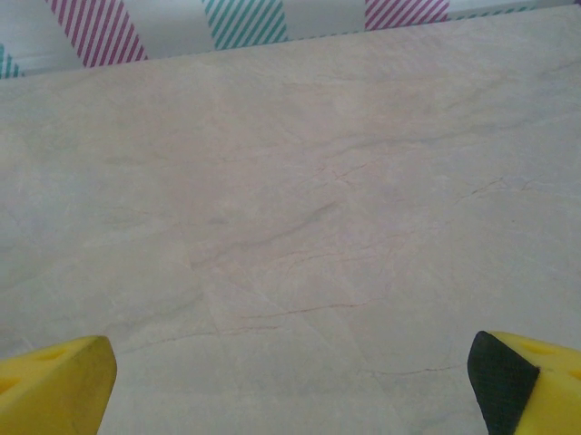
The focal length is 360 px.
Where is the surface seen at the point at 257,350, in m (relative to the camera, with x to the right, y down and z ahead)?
(-0.014, 0.063, 0.170)

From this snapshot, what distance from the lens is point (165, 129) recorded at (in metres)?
0.309

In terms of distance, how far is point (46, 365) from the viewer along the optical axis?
0.074 m

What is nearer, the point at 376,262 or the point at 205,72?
the point at 376,262

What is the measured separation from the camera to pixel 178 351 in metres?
0.176

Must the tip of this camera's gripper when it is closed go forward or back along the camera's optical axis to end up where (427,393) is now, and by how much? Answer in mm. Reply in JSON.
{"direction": "forward", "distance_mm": 54}

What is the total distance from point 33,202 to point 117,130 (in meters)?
0.094

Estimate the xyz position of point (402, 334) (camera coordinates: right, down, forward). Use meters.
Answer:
(0.054, 0.054, 0.164)

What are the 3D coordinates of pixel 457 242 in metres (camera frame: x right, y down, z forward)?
(0.093, 0.013, 0.192)

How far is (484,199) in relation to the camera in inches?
8.19

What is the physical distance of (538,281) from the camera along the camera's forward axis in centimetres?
17.1

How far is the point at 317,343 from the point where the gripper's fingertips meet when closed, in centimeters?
8.0

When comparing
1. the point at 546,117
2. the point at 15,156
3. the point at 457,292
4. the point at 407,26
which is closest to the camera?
the point at 457,292

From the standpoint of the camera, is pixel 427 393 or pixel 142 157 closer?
pixel 427 393

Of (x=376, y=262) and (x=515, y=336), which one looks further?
(x=376, y=262)

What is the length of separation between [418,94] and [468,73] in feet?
0.169

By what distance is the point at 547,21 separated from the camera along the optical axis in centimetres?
33.0

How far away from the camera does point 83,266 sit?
22.1cm

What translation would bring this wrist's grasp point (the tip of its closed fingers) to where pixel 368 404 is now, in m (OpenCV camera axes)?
(0.033, 0.043, 0.055)

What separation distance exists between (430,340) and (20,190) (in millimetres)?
315

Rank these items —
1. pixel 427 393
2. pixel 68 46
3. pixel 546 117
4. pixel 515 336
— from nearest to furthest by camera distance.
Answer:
pixel 515 336
pixel 427 393
pixel 546 117
pixel 68 46

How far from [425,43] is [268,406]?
0.340 meters

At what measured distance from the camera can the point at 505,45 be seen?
31.4cm

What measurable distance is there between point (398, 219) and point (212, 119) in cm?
18.5

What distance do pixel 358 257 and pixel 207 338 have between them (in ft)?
0.293

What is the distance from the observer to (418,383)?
15.0 cm

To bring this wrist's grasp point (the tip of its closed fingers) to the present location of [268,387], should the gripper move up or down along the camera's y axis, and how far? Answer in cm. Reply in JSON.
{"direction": "down", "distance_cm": 4.0}
